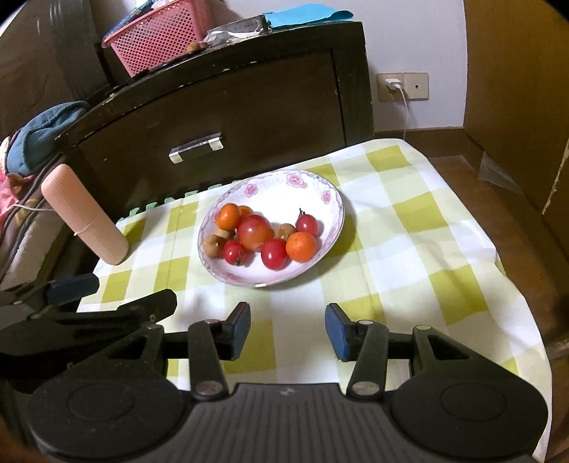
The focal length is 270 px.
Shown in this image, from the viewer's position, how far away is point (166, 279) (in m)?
0.34

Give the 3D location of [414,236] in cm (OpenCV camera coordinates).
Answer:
(14.7, 0.4, 27.8)

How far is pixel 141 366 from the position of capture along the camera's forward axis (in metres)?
0.06

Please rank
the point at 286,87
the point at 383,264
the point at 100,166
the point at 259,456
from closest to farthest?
the point at 259,456, the point at 383,264, the point at 286,87, the point at 100,166

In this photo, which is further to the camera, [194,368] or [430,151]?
[430,151]

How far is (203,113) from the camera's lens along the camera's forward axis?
14.05 inches

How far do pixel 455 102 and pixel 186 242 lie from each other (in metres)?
0.90

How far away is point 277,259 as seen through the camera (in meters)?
0.29

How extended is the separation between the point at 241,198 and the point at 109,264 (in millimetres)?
258

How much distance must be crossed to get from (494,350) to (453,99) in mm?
834

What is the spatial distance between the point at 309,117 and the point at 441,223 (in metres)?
0.24

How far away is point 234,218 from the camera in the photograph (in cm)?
30.6

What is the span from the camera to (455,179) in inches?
29.12

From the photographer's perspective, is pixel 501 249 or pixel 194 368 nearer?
pixel 194 368

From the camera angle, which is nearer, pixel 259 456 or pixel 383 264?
pixel 259 456

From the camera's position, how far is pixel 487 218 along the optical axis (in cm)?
61.2

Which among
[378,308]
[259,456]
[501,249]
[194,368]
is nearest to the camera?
[259,456]

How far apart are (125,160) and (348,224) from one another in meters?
0.39

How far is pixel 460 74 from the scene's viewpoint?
61.0cm

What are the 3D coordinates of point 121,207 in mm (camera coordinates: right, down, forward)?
(-335, -55, 474)

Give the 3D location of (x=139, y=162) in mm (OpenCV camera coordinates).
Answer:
(-252, -123, 408)

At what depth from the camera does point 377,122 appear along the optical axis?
30.08 inches

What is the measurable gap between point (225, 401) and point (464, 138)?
1.03 metres
